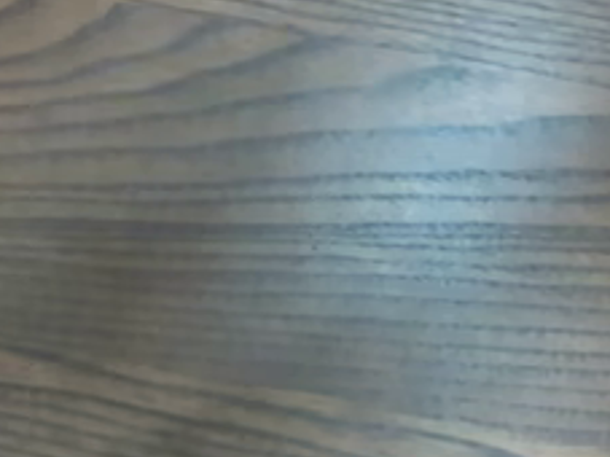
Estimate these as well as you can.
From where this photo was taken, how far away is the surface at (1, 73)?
In camera coordinates, the surface at (1, 73) has a depth of 11.6 in.
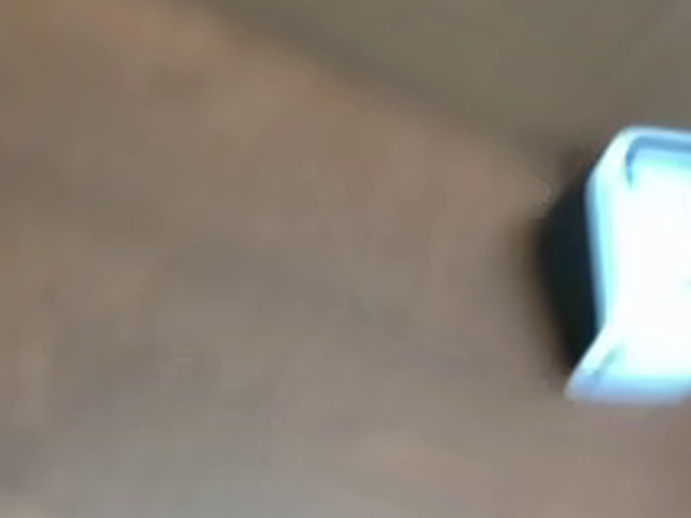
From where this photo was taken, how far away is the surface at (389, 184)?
In camera coordinates, the surface at (389, 184) has a depth of 27.4 in.
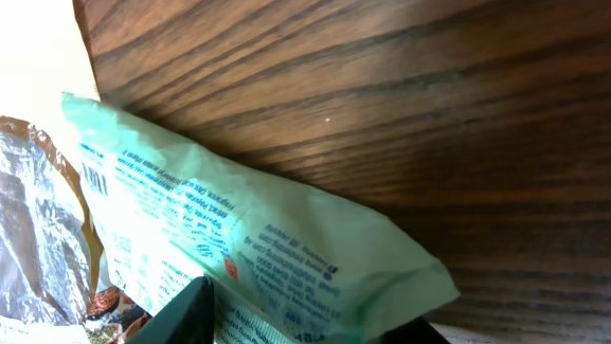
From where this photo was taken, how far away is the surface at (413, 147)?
In camera coordinates, the surface at (413, 147) has a depth of 3.0 in.
